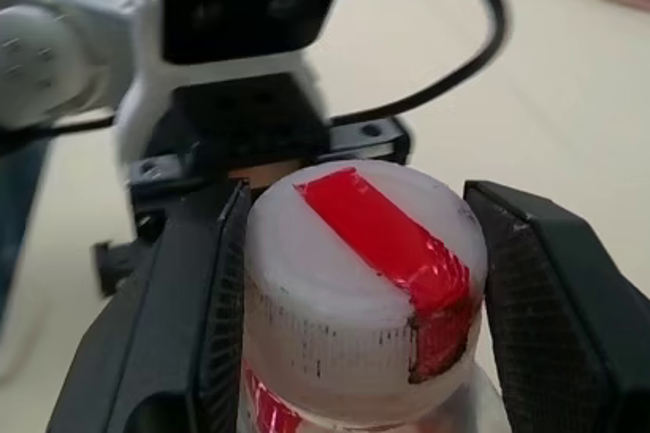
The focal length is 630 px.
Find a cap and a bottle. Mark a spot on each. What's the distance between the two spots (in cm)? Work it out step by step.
Cap: at (365, 252), depth ≈ 8.7 cm
Bottle: at (373, 419), depth ≈ 8.8 cm
Offset in the image plane ≈ 2.4 cm
Depth offset = 8.8 - 8.7 = 0.1 cm
Distance = sqrt(offset in the image plane^2 + depth offset^2) = sqrt(2.4^2 + 0.1^2) = 2.4 cm
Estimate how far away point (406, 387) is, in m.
0.084
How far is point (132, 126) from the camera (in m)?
0.184
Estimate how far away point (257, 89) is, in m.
0.172
